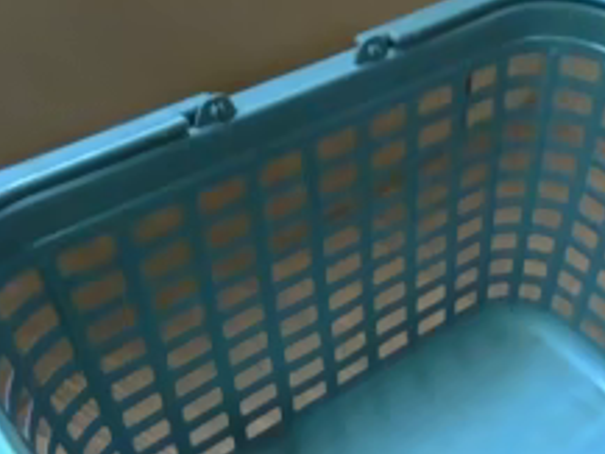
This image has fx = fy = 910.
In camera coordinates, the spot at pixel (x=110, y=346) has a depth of 48 cm.
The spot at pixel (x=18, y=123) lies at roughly 57 cm from the camera.
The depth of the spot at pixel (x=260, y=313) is 54 cm.
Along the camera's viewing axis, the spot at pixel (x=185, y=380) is 53 cm out.
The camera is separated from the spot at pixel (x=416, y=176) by 57 cm.
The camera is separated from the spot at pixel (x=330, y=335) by 59 cm.
